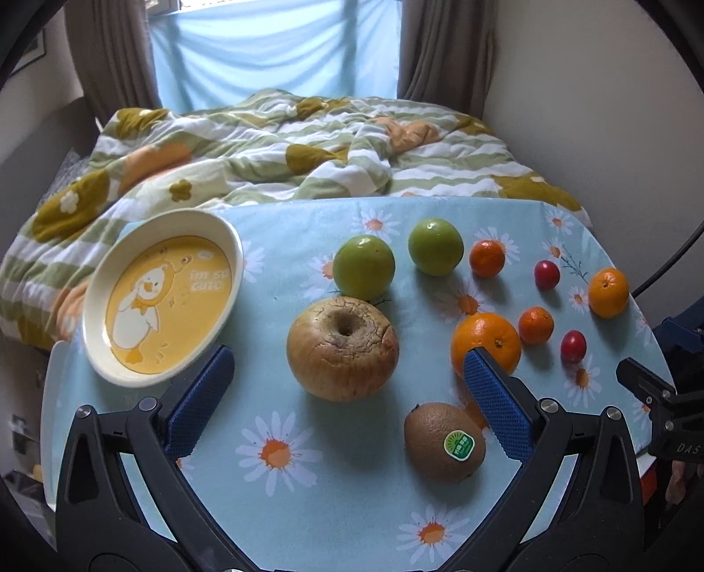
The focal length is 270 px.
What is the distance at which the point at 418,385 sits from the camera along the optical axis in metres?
0.192

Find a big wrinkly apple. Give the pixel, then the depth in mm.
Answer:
(342, 348), 147 mm

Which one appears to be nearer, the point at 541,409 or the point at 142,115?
the point at 541,409

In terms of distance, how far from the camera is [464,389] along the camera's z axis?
0.188m

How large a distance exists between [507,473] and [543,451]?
165 mm

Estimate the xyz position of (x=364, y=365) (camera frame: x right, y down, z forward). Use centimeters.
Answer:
(0.8, 5.4, 14.4)

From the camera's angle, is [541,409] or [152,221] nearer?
[541,409]

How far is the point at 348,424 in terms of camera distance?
17.3cm

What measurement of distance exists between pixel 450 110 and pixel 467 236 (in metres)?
1.062

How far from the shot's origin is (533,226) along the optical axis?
0.310m

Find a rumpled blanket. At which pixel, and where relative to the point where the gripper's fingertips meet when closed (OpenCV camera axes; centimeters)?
(286, 149), offset (-16.7, -34.8, 52.1)

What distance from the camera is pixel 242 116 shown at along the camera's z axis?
819mm

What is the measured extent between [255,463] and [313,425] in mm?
54

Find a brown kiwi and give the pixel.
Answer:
(445,441)

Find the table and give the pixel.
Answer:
(352,505)

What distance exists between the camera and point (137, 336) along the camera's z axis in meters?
0.195

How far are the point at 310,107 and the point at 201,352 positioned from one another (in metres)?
1.044

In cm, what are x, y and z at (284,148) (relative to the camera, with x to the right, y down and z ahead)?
(-17.3, -31.6, 65.2)

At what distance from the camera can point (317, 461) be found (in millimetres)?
155

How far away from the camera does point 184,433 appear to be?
0.062m

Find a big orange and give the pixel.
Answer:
(485, 340)

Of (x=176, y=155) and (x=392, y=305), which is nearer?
(x=392, y=305)
